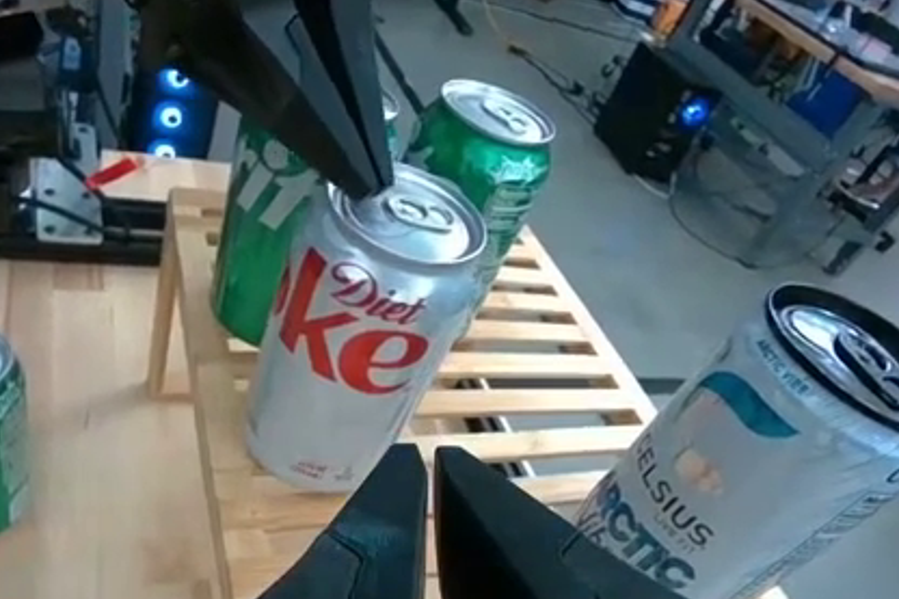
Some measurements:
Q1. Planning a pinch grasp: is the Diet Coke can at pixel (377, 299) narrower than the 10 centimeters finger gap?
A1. Yes.

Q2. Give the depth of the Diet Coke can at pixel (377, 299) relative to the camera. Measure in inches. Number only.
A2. 8.4

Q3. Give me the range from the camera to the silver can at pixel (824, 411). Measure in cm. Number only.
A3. 16.1

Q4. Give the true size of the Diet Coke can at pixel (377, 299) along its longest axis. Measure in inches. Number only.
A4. 5.0

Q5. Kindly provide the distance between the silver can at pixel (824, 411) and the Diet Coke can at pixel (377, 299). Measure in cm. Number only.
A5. 12.0

